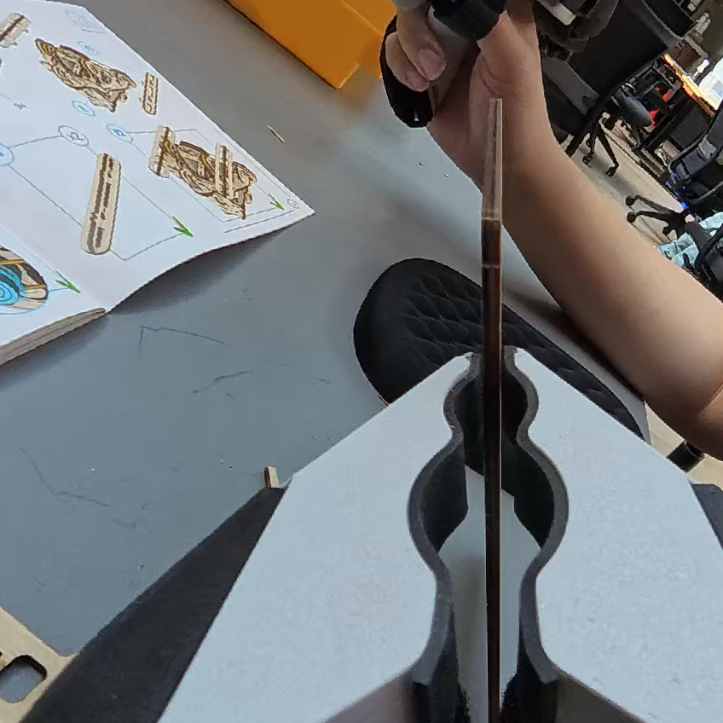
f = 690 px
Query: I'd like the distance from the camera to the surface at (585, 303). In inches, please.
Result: 18.6 inches
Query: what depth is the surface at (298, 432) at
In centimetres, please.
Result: 25.5 centimetres
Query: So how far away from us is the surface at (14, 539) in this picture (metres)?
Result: 0.180 metres
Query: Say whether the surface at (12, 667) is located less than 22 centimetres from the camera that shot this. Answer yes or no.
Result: yes
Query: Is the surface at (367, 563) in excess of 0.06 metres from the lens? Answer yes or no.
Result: yes
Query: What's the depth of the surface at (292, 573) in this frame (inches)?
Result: 3.3 inches
